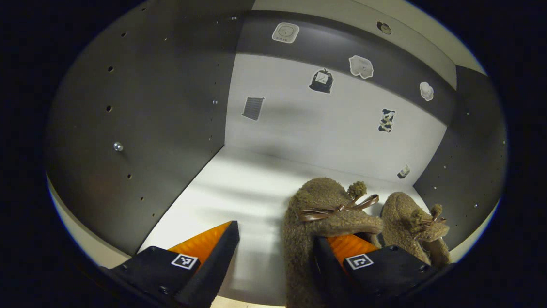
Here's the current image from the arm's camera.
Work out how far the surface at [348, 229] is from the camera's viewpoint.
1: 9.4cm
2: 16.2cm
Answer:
1
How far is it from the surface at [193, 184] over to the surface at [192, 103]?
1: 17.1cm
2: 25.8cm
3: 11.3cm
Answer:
3
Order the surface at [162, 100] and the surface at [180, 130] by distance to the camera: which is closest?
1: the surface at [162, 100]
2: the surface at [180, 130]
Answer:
1
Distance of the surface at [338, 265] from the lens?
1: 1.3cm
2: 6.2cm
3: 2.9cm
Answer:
2
